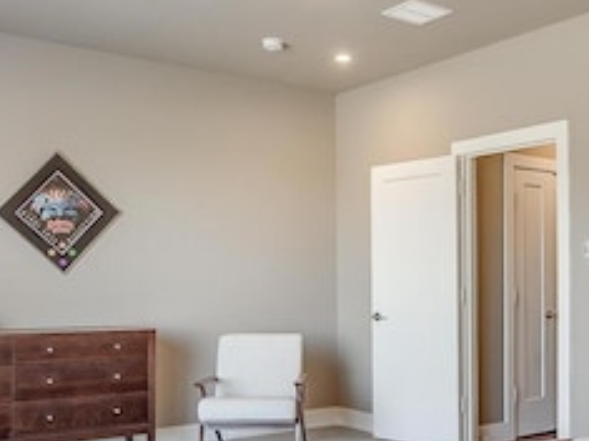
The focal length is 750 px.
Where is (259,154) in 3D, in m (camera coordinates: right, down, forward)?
(-0.24, -0.51, 6.10)

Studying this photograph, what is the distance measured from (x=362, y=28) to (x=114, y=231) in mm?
2222

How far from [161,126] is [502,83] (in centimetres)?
248

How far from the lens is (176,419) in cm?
554

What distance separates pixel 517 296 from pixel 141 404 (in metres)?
2.88

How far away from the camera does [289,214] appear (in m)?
6.20

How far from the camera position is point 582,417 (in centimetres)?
414

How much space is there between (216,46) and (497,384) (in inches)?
124

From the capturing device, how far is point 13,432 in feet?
15.3

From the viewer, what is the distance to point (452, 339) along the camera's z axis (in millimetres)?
5079

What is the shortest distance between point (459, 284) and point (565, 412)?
47.8 inches

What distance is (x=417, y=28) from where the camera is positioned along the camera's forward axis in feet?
15.5

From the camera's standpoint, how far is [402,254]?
219 inches

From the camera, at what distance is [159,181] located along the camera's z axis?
5697 mm

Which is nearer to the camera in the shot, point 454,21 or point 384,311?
point 454,21

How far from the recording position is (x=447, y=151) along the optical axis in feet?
17.4

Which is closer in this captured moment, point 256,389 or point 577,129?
point 577,129

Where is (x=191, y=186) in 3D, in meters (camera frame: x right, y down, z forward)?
(-0.72, -0.23, 5.82)

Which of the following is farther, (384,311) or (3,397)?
(384,311)

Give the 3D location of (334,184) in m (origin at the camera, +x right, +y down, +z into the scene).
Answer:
(0.37, -0.30, 6.42)

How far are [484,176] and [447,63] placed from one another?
0.89m
